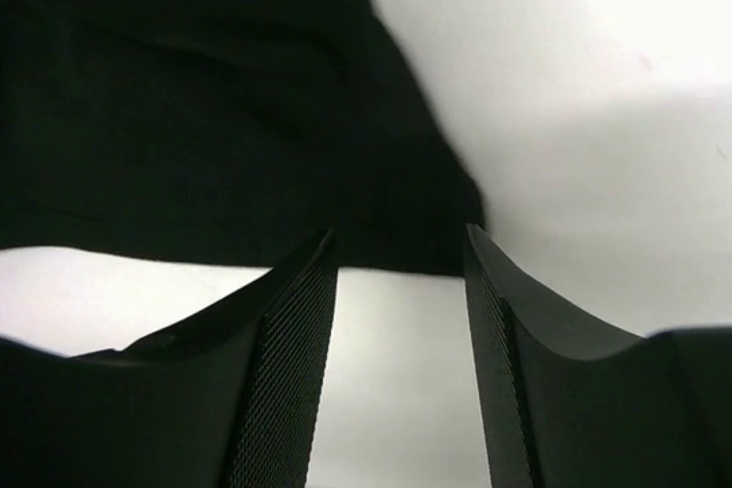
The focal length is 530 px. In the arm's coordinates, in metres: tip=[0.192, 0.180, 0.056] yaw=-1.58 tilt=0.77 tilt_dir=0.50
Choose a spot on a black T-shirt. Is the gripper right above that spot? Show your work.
Black T-shirt: at (203, 97)
Where the gripper would land: (451, 202)
Gap right in the picture ≈ -0.101 m
Gap up in the picture ≈ 0.035 m
Picture right, in the arm's axes = (cos(yaw), sin(yaw)) = (cos(-1.58), sin(-1.58)) = (-0.009, -1.000)
Picture up, in the arm's axes = (-sin(yaw), cos(yaw)) = (1.000, -0.009)
Move = gap right · picture right + gap up · picture up = -0.101 · (-0.009, -1.000) + 0.035 · (1.000, -0.009) = (0.036, 0.101) m
Target = tip + move = (0.192, 0.180) + (0.036, 0.101) = (0.228, 0.281) m
Distance to move = √(0.036² + 0.101²) = 0.107 m
Lined up (within 0.02 m)? 0.107 ≥ 0.02, so no
